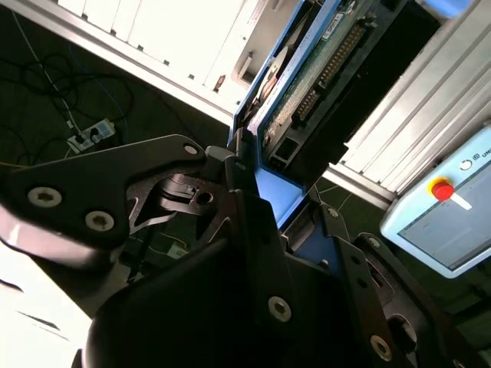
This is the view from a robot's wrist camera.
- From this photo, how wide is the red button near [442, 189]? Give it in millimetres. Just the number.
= 28
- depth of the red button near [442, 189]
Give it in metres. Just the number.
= 0.469
